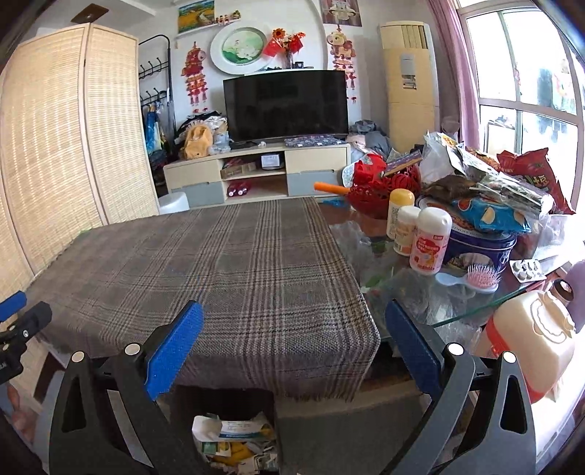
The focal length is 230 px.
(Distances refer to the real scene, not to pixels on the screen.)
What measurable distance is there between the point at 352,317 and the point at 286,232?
26.8 cm

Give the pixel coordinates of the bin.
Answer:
(234, 430)

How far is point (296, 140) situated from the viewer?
67.23 inches

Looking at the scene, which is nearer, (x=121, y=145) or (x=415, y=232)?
(x=415, y=232)

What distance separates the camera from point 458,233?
30.6cm

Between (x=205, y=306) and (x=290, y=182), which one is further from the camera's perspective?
(x=290, y=182)

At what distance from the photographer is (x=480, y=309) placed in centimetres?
24.3

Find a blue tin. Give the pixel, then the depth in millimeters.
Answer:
(482, 242), 280 millimeters

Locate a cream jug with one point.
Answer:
(529, 335)

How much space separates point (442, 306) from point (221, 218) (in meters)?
0.555

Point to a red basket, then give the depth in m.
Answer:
(380, 190), 0.446 m

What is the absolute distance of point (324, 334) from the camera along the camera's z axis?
0.827 feet

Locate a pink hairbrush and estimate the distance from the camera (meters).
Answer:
(480,277), 0.271 meters

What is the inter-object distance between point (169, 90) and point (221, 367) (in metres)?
2.395

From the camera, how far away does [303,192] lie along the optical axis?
167.7 centimetres

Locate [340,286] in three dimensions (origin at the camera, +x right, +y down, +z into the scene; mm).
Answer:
(73, 69, 326)

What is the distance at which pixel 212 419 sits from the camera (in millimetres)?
301

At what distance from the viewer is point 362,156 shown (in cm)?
167.3

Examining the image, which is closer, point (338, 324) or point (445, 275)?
point (338, 324)

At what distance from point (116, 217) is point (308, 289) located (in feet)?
3.571

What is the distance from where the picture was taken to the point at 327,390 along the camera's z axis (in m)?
0.285

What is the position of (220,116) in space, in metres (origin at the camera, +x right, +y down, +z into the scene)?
(-0.627, -1.094, 1.694)
